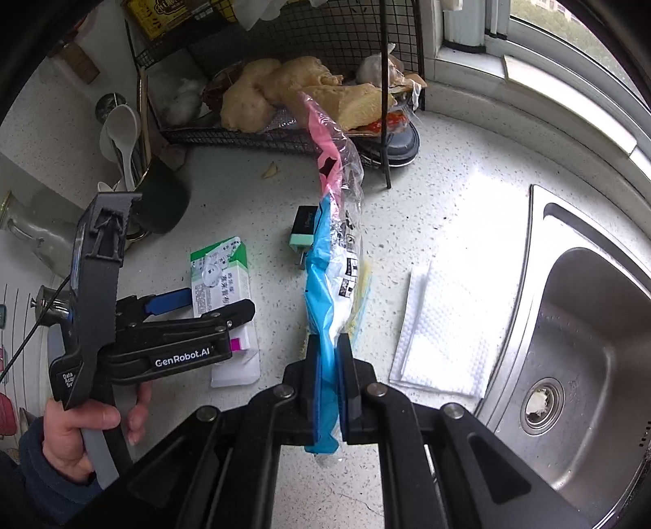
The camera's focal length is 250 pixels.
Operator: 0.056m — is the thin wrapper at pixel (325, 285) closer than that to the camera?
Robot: No
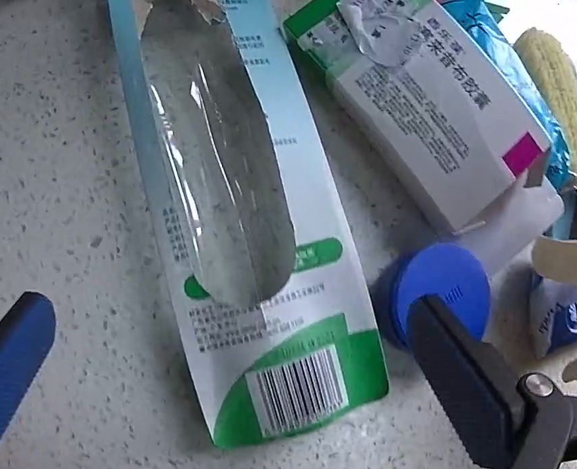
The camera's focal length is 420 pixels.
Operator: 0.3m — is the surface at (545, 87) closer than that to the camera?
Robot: Yes
